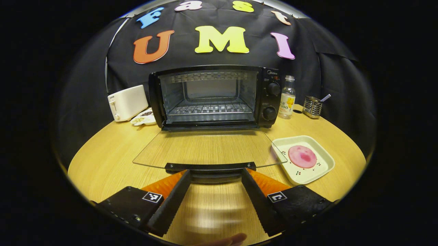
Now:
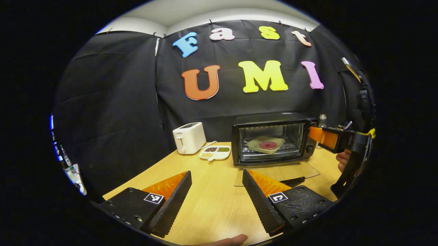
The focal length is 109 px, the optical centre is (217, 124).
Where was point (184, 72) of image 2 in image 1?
[136, 40]
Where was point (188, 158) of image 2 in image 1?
[122, 126]
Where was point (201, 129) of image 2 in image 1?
[141, 93]
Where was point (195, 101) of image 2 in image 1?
[141, 65]
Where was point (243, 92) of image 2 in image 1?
[194, 52]
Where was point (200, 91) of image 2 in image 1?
[147, 54]
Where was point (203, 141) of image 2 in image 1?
[143, 106]
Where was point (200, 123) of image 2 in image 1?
[139, 86]
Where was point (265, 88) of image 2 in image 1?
[220, 49]
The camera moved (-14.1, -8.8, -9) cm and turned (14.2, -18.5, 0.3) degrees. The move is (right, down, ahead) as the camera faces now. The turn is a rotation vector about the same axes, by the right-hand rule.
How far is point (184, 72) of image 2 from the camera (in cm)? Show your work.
Same point in image 1: (136, 40)
Lens distortion: too large to triangulate
Depth ≈ 78.6 cm
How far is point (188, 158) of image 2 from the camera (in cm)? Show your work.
Same point in image 1: (122, 126)
Lens distortion: too large to triangulate
Depth ≈ 54.5 cm
